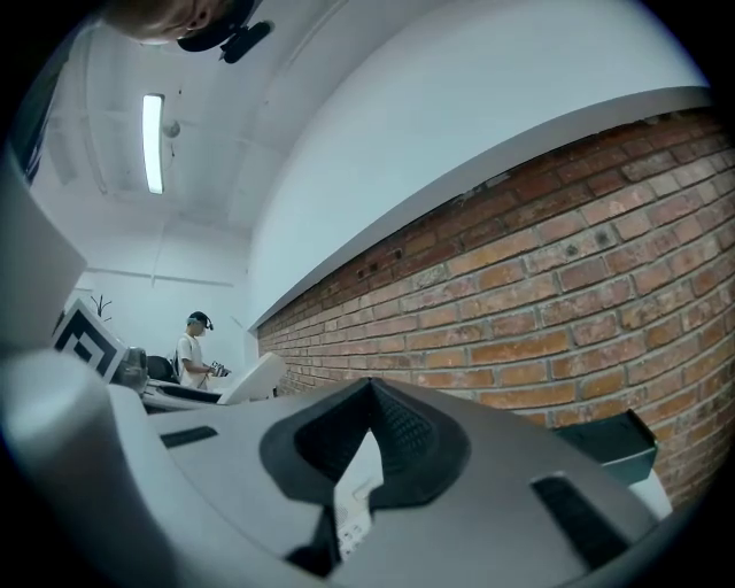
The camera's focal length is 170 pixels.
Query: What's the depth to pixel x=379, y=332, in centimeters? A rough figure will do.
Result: 62 centimeters or so.
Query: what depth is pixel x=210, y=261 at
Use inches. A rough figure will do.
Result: Looks like 84 inches.
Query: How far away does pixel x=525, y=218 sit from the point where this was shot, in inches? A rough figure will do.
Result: Its depth is about 12 inches.
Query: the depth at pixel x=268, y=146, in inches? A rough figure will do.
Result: Close to 56 inches.
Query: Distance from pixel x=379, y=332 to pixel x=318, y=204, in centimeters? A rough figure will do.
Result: About 64 centimeters apart.
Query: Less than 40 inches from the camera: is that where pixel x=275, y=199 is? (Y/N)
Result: N
